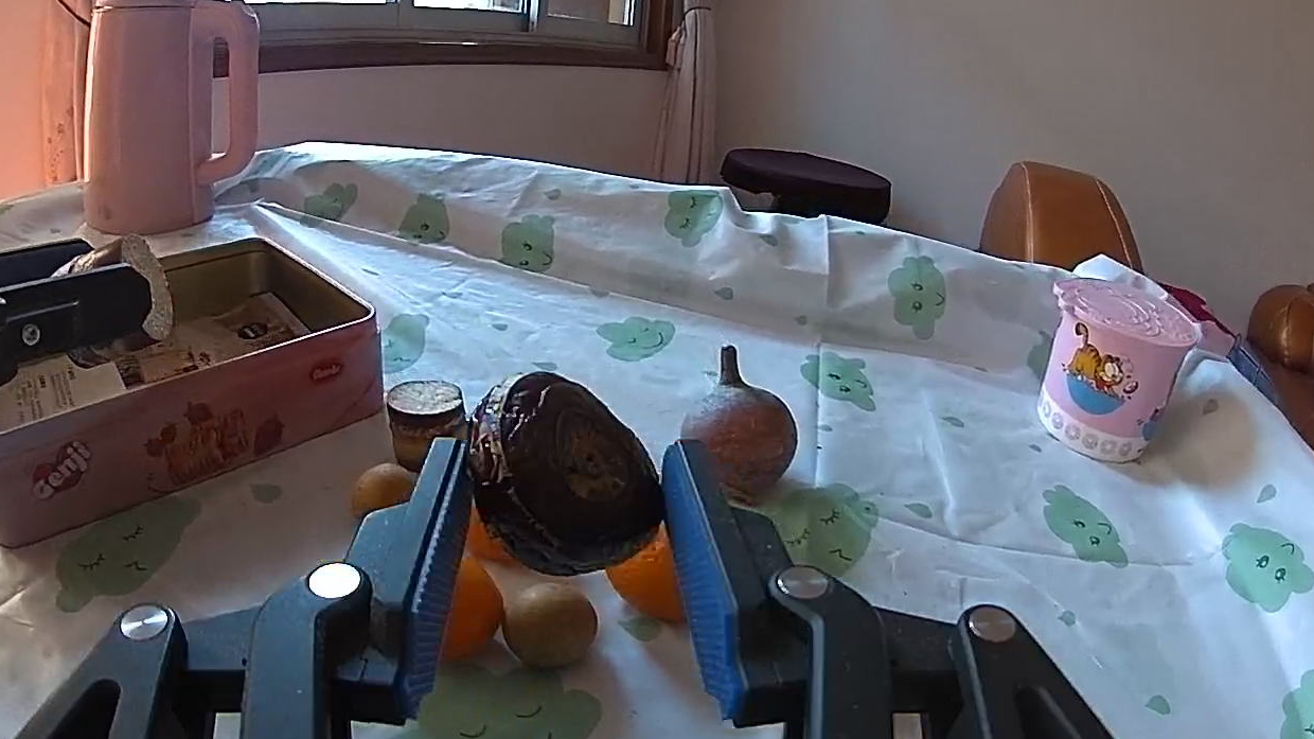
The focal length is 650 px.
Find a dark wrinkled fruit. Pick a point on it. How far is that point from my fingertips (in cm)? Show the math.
Where the fingertips would meet: at (566, 468), depth ≈ 12.9 cm
Dark wrinkled fruit: at (563, 484), depth ≈ 10.9 cm
Forward = object depth − fingertip depth = 10.9 − 12.9 = -2.0 cm
Right of the fingertips ≈ -0.1 cm
Down from the fingertips ≈ -0.3 cm
Total distance = √(forward² + right² + down²) = √((-2.0)² + (-0.1)² + (-0.3)²) = 2.0 cm
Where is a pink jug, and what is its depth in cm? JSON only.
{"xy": [151, 168], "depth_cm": 48.8}
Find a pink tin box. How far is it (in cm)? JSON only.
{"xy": [68, 469], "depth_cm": 18.4}
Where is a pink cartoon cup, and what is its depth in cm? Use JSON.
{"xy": [1111, 417], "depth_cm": 26.5}
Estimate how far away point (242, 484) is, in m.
0.23
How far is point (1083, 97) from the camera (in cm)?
168.4
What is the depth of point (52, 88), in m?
0.85
